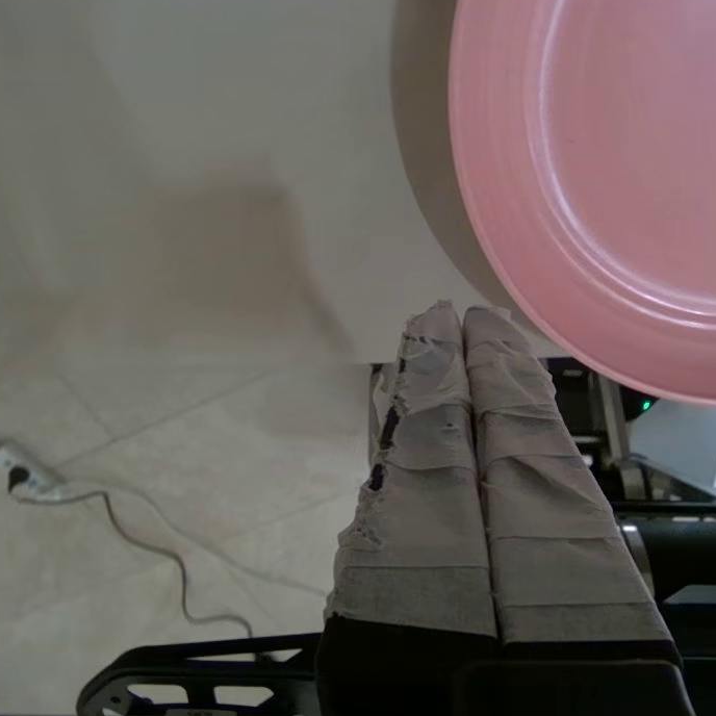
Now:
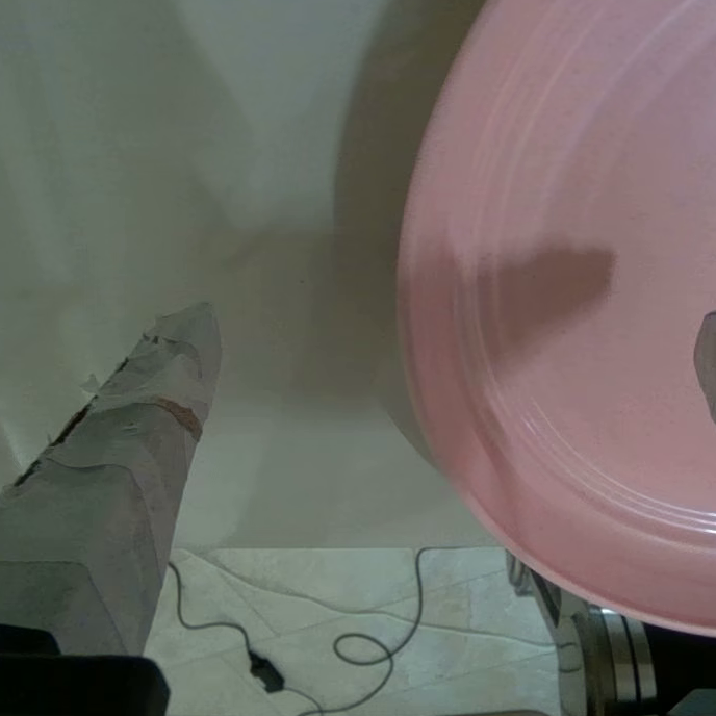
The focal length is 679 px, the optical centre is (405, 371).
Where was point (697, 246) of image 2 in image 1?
[676, 67]
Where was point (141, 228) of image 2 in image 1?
[238, 55]
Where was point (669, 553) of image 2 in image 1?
[661, 339]
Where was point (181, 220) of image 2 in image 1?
[271, 47]
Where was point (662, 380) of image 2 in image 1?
[651, 192]
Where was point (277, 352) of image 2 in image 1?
[340, 168]
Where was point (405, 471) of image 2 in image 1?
[441, 284]
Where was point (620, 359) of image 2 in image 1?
[617, 172]
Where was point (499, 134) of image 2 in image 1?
out of view
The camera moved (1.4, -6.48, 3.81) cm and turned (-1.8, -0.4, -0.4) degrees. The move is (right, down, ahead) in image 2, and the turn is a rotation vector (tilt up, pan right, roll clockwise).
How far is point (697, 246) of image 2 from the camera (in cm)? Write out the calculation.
In image 1: (676, 67)
Lens distortion: small
Without the rotation = (676, 67) rotated by (1.8, 0.4, 0.4) degrees = (688, 42)
Disparity in y = 42 - 246 = -204 px
Pixels from centre = 42 - 371 = -329 px
Depth = (focal length · move down - pixels from centre · move ahead) / disparity = (679 · (-6.48) - (-329) · 3.81) / (-204) = (-4399.92 - (-1253.49)) / (-204) = -3146.43 / (-204) = 15.4 cm
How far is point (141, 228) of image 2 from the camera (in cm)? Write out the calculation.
In image 1: (238, 55)
Lens distortion: small
Without the rotation = (238, 55) rotated by (1.8, 0.4, 0.4) degrees = (243, 28)
Disparity in y = 28 - 228 = -200 px
Pixels from centre = 28 - 371 = -343 px
Depth = (focal length · move down - pixels from centre · move ahead) / disparity = (679 · (-6.48) - (-343) · 3.81) / (-200) = (-4399.92 - (-1306.83)) / (-200) = -3093.09 / (-200) = 15.5 cm
